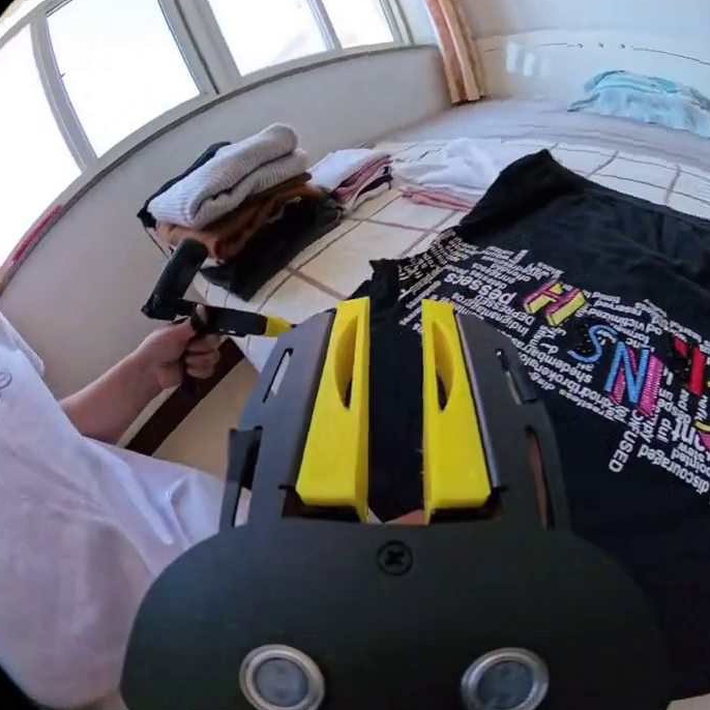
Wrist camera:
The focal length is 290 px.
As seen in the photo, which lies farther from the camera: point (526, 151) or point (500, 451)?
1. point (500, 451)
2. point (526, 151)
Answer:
2. point (526, 151)
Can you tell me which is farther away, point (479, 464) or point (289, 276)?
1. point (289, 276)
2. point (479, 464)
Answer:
1. point (289, 276)
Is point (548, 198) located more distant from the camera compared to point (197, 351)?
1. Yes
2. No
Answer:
1. Yes
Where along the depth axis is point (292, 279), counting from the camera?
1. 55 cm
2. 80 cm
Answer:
1. 55 cm
